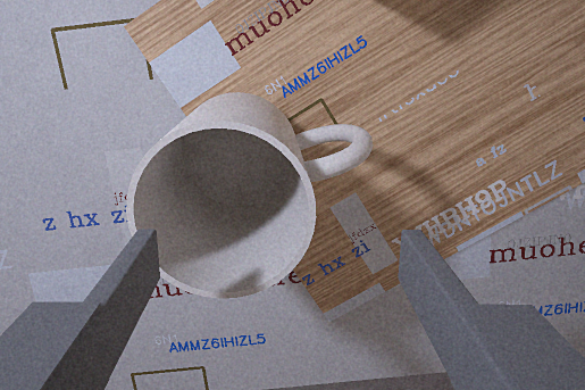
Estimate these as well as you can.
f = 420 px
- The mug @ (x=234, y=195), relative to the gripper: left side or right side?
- For the mug @ (x=234, y=195), it's left.
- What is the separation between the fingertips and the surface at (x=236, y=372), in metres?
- 0.224 m, roughly.
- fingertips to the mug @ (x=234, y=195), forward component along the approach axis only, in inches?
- Around 5.2 in forward.
